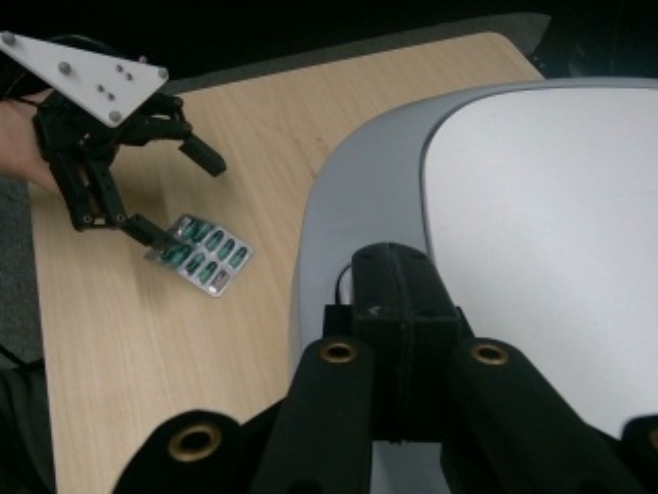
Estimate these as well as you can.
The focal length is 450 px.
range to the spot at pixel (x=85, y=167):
13.0in
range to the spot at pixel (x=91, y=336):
14.2in
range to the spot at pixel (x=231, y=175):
17.7in
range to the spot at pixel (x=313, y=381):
2.4in
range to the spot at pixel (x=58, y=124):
12.2in
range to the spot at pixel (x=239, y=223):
16.6in
